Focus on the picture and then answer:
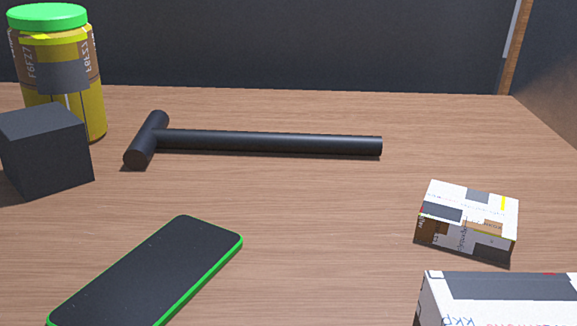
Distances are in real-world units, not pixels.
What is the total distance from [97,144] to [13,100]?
203 mm

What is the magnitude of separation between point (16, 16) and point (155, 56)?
1.139ft

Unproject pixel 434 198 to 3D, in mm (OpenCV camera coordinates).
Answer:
(138, 33, 456)

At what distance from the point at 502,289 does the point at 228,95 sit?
1.776 feet

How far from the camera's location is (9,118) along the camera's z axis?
48.2cm

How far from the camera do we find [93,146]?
0.58m

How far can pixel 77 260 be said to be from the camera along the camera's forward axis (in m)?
0.41

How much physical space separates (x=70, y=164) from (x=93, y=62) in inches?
5.26

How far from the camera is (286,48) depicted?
84.7 centimetres

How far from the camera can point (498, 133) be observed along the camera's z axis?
65.9cm

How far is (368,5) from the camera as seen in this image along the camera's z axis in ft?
2.68

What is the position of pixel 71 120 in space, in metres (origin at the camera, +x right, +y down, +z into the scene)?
(-0.213, -0.041, 0.483)

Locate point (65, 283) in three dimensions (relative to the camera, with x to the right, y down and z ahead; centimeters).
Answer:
(-17.3, 9.4, 38.2)

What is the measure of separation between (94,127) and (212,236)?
24.7 cm

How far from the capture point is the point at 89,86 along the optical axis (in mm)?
558

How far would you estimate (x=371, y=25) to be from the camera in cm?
83.2

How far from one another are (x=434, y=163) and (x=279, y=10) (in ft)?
1.31

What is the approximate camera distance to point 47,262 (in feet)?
1.32
